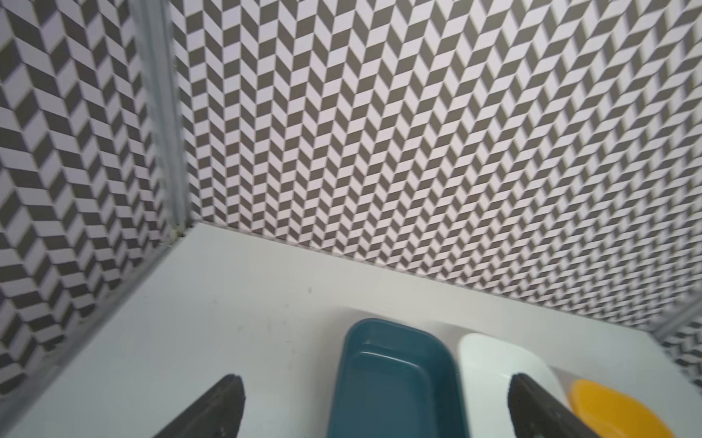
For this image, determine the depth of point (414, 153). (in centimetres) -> That's 50.7 cm.
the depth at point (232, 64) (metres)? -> 0.456 m.
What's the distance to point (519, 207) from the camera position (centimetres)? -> Point (519, 207) sits about 54.5 cm away.
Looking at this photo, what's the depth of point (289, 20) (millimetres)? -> Maybe 419 mm.
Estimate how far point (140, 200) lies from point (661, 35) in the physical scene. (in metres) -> I'd say 0.852 m.
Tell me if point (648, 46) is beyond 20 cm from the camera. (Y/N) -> Y
